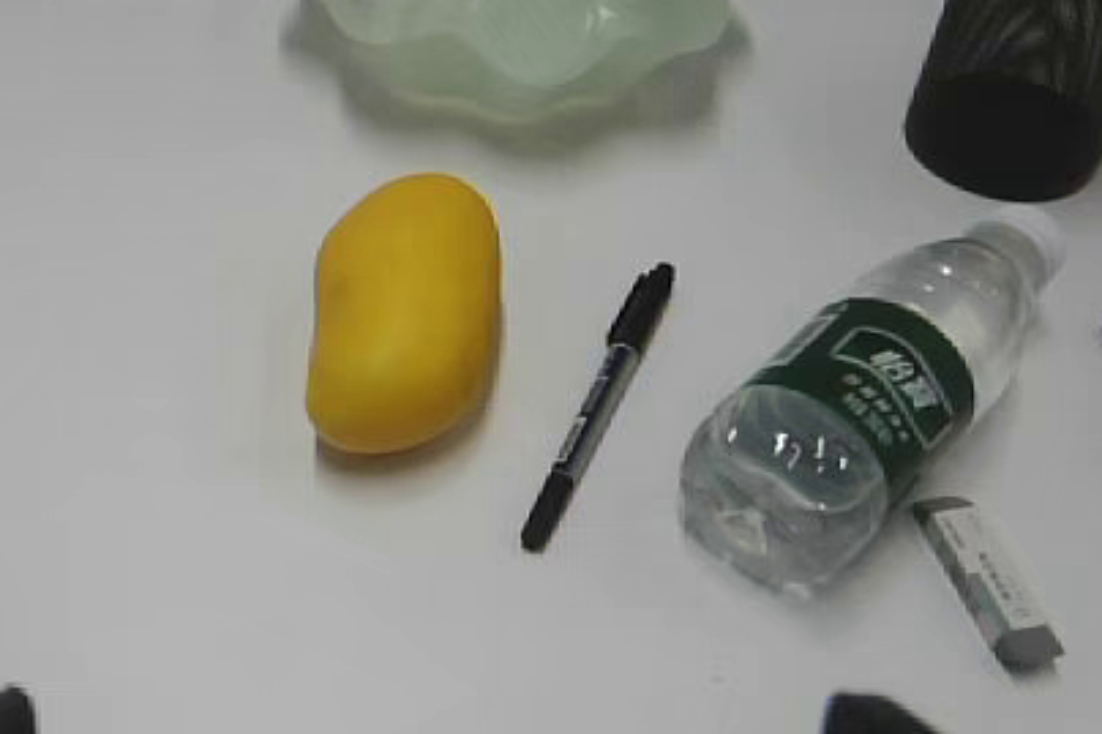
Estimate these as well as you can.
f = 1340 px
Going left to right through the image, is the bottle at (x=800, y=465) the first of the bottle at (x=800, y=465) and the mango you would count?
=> No.
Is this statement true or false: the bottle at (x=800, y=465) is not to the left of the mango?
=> True.
